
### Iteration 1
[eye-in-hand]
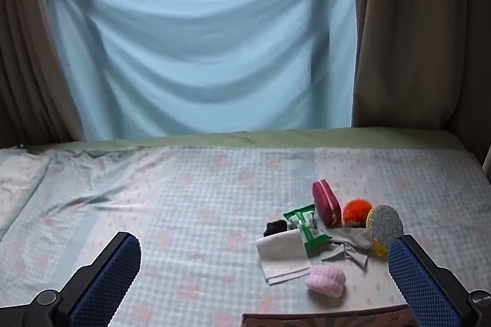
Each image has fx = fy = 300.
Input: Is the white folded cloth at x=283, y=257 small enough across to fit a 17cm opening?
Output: yes

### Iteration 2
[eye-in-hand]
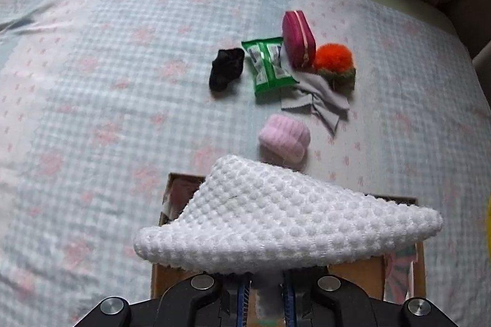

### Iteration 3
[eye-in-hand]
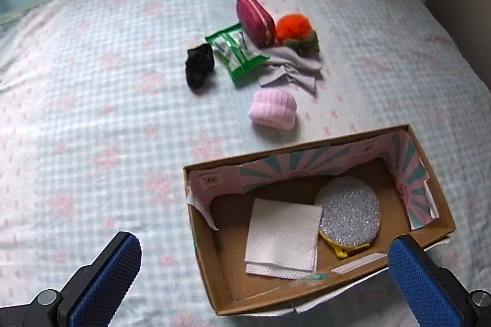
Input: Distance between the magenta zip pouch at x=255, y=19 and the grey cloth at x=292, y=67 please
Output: 11.2cm
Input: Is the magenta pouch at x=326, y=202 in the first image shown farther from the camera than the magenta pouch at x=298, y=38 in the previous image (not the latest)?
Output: yes
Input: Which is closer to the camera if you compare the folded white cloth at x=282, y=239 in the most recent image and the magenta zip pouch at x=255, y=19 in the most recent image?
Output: the folded white cloth
